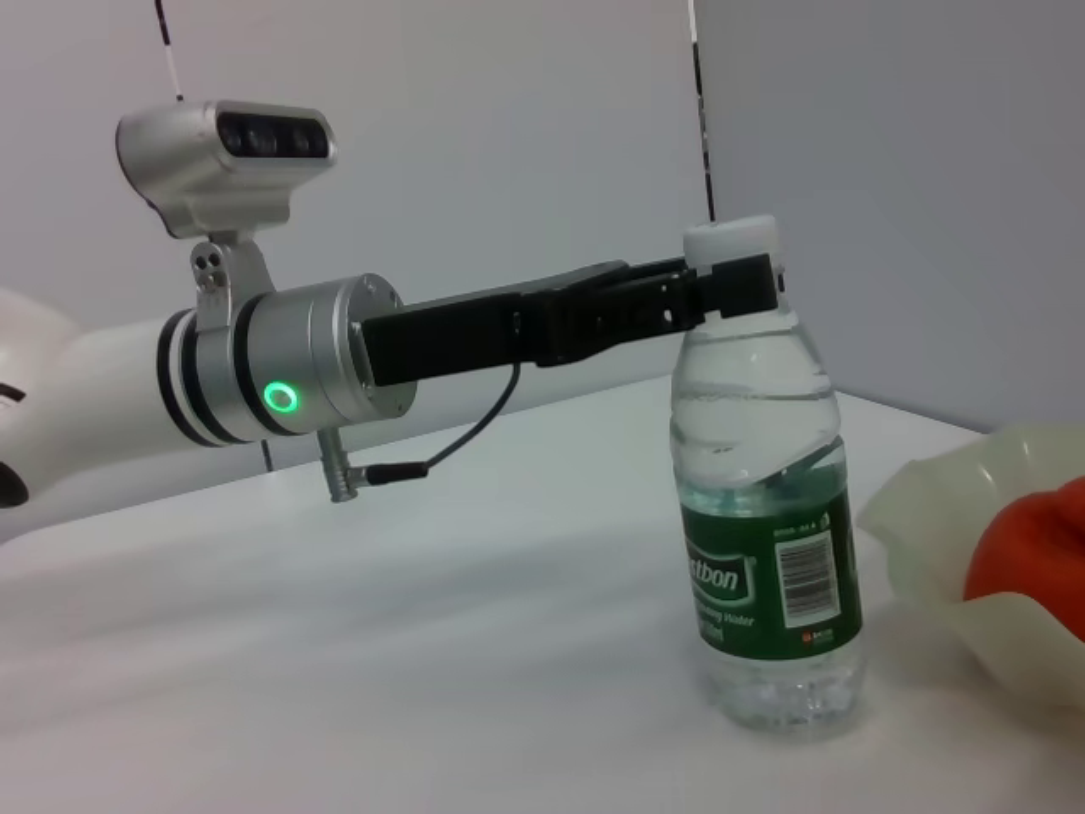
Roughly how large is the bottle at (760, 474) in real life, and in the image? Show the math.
Real size ≈ 14.8 cm
Edge pixels: (740, 318), (795, 730)
Size in the image = √((795 − 740)² + (730 − 318)²) = 416 px
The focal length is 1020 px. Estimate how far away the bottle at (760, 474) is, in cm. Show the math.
Distance = focal length × real size ÷ size in the image = 1020 × 14.8 ÷ 416 = 36.3 cm
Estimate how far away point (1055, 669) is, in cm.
34.3
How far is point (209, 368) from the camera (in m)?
0.398
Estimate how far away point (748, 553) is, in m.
0.350
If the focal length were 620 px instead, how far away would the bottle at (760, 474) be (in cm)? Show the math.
Distance = focal length × real size ÷ size in the image = 620 × 14.8 ÷ 416 = 22.1 cm
